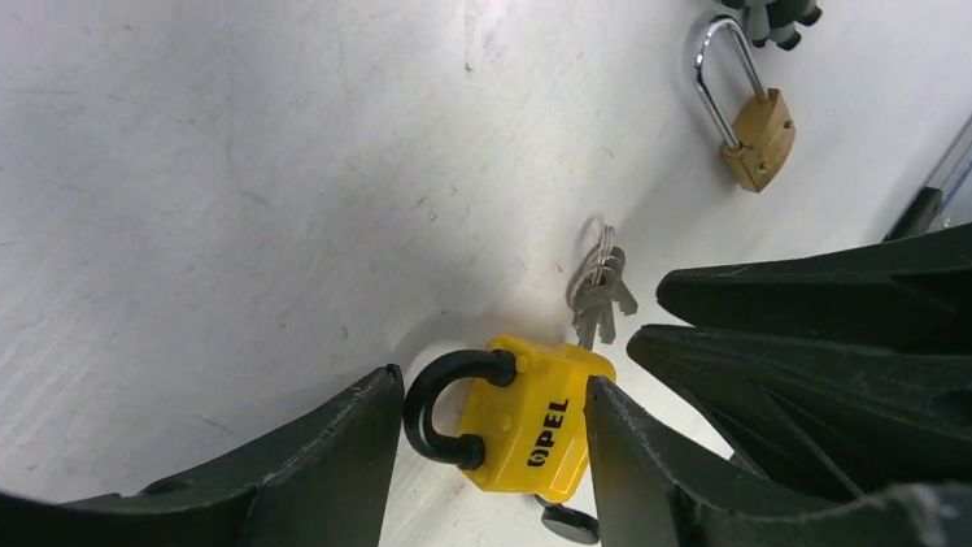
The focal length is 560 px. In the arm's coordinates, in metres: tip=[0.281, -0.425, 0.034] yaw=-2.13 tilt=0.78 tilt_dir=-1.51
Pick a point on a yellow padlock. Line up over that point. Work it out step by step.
Yellow padlock: pixel (544, 420)
Going straight down, the gripper lands at: (472, 368)
Gap right in the image ~ 0.016 m
Gap up in the image ~ -0.017 m
Image right, in the arm's axes = (cos(yaw), sin(yaw)) = (cos(-2.13), sin(-2.13)) = (-0.531, -0.848)
Image up, in the arm's axes = (-sin(yaw), cos(yaw)) = (0.848, -0.531)
Move = gap right * image right + gap up * image up = 0.016 * (-0.531, -0.848) + (-0.017) * (0.848, -0.531) = (-0.023, -0.005) m
New position = tip + move = (0.281, -0.425) + (-0.023, -0.005) = (0.258, -0.430) m
Distance to move = sqrt((-0.023)**2 + (-0.005)**2) = 0.024 m
Lined up before the move (within 0.02 m)? 0.024 >= 0.02, so no
